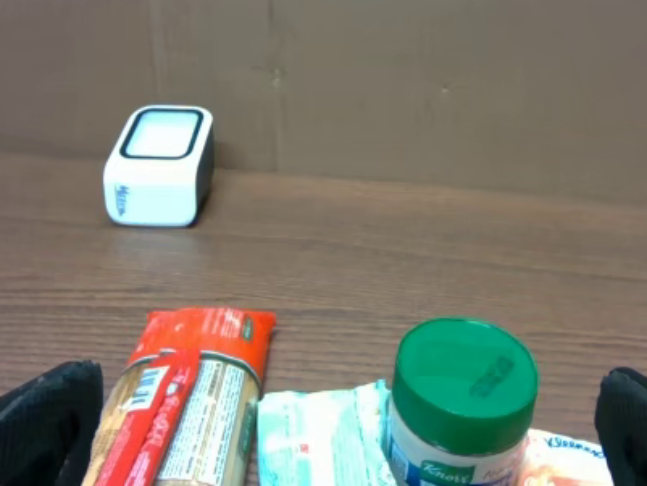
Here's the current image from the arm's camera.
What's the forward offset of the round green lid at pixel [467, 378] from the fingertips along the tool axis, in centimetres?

10.7 centimetres

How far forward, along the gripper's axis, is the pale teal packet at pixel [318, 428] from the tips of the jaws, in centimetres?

13.0 centimetres

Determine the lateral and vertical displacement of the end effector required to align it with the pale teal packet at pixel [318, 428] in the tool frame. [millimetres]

left by 17 millimetres / down by 154 millimetres

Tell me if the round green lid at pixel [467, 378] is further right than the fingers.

yes

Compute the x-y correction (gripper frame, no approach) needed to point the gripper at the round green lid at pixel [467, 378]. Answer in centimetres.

right by 5.2 centimetres / down by 9.7 centimetres

